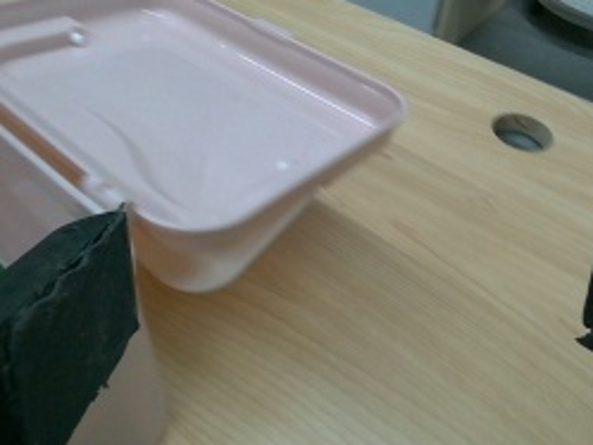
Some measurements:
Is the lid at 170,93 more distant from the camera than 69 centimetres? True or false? False.
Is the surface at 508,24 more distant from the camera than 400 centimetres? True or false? False.
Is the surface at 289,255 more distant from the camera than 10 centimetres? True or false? True.
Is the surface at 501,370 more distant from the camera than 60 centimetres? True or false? False.
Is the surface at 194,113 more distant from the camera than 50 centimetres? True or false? False.
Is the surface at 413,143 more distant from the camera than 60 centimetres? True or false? False.
